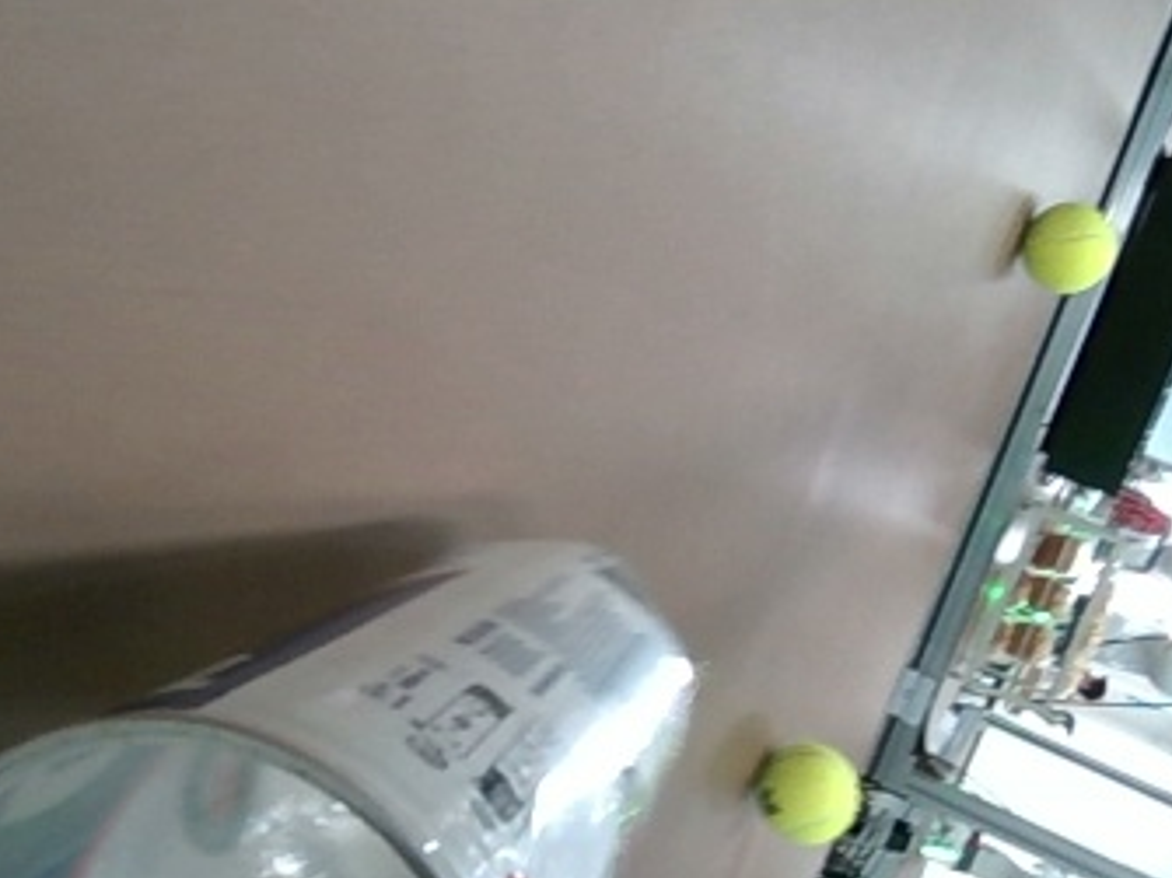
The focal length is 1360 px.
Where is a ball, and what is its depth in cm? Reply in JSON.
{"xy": [1068, 250], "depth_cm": 100.9}
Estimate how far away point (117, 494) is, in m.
0.22
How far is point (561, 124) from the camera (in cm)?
30.6
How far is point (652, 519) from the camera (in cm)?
47.9
